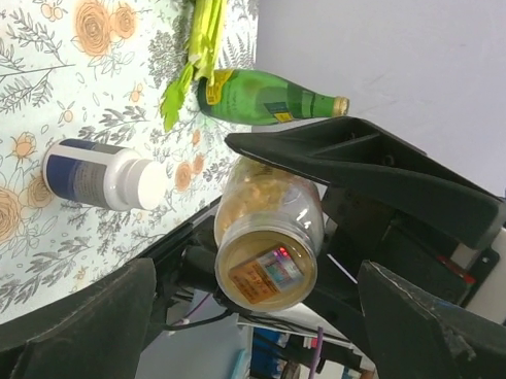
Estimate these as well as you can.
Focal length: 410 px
Q1. what length is the pill bottle at (x=108, y=176)
Use millimetres.
A1. ~95 mm

Q2. Hey, which is nearer the camera, the pill bottle at (x=108, y=176) or the gold cap?
A2. the pill bottle

Q3. width of the pill bottle at (x=108, y=176)? Use millimetres.
A3. ~47 mm

